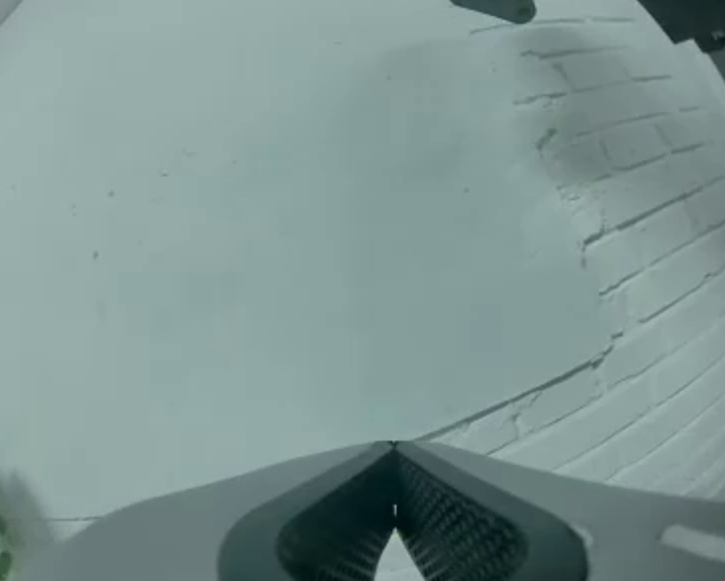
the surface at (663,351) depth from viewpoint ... 0.27m
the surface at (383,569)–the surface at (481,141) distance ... 0.52m
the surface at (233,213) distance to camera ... 0.31m
